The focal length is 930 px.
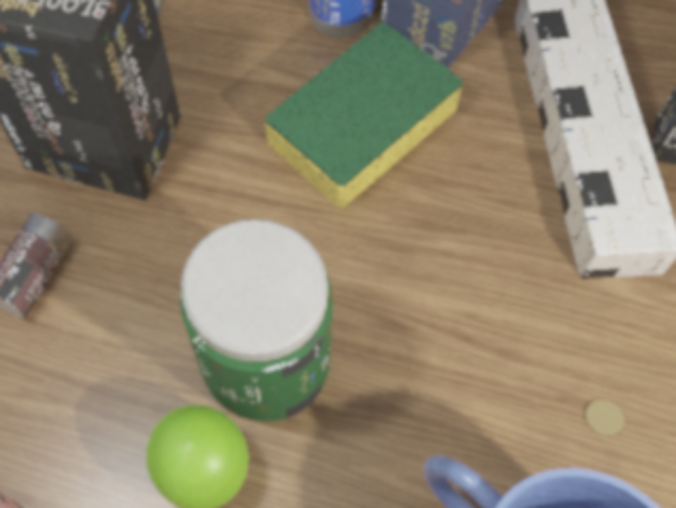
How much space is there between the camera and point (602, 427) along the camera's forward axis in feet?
1.863

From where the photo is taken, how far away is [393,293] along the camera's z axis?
1.963 feet

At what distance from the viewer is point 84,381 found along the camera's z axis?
0.567 metres

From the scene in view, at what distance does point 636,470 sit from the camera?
22.09 inches

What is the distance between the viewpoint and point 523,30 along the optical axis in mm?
666

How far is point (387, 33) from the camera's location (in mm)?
637

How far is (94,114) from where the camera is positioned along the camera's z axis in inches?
20.69

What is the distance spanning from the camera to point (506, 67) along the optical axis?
2.194ft

